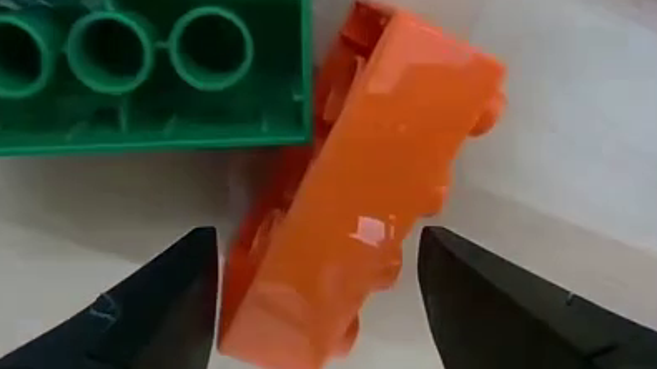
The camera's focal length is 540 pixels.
[request] Which way would you flick the green block at 100,49, left or right from the camera's view, to shrink its gap to the orange block at 410,97?
[reply] right
[request] To wedge a folded napkin into the gap between the green block at 100,49 and the orange block at 410,97, which side of the green block at 100,49 should it go against, from the camera's view: left or right?
[reply] right
